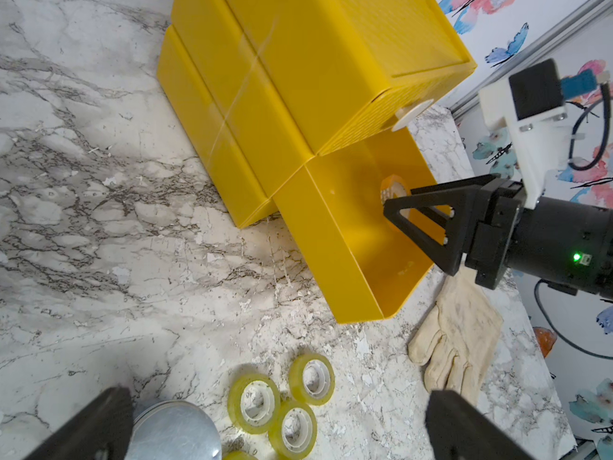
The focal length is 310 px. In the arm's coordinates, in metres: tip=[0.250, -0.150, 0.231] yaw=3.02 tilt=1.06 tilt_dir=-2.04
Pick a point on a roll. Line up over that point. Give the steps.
Roll: at (313, 380)
Spot straight below the gripper: (168, 405)
Error right in the image ≈ 0.173 m
Error up in the image ≈ 0.022 m
Image right, in the arm's axes = (cos(yaw), sin(yaw)) = (cos(3.02), sin(3.02)) = (-0.993, 0.121)
Image up, in the arm's axes = (-sin(yaw), cos(yaw)) = (-0.121, -0.993)
Move = error right * image right + error up * image up = 0.173 * (-0.993, 0.121) + 0.022 * (-0.121, -0.993) = (-0.174, -0.001) m
Goal = tip + move = (0.250, -0.150) + (-0.174, -0.001) = (0.076, -0.151) m
Distance to move = sqrt((-0.174)^2 + (-0.001)^2) = 0.174 m
Already lined up (within 0.02 m)? 0.174 >= 0.02, so no
